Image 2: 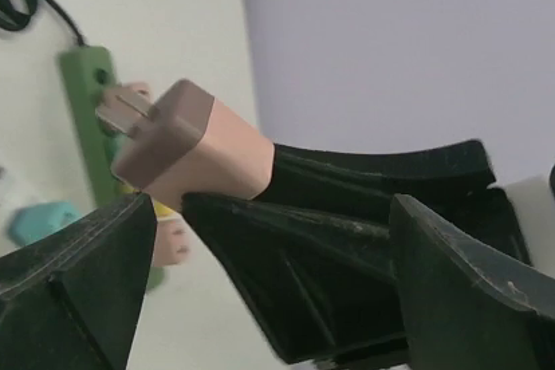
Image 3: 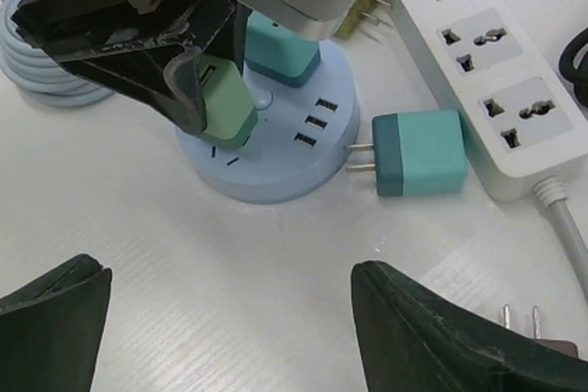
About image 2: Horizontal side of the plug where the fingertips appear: right
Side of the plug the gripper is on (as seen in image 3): left
